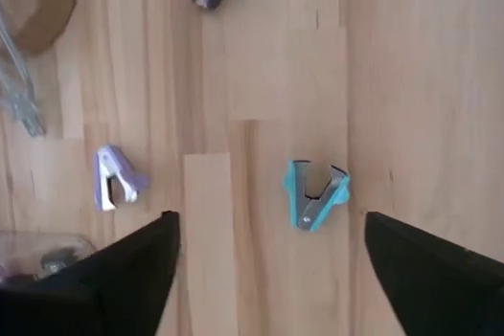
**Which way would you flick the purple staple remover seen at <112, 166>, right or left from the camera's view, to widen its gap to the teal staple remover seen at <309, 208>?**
Left.

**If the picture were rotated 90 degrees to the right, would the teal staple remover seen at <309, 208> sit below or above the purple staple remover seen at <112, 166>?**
Below.

